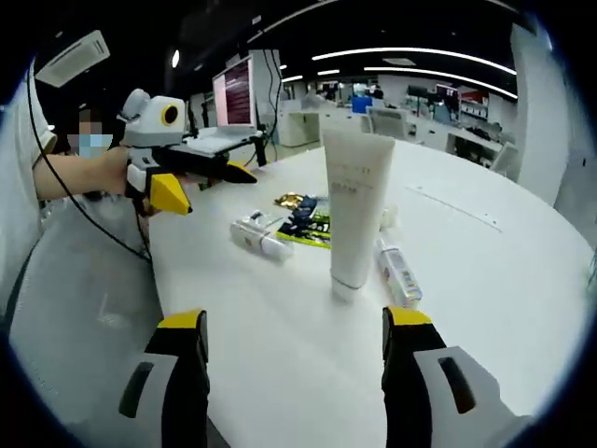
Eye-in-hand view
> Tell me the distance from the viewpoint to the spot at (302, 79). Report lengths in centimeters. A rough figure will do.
467 cm
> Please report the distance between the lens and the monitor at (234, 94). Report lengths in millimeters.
529 mm
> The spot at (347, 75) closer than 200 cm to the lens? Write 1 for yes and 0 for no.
0
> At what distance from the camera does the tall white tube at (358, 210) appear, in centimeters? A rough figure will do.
15 cm
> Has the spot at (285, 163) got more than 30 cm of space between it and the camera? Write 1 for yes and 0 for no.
1
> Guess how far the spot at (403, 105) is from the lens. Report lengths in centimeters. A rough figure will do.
444 cm
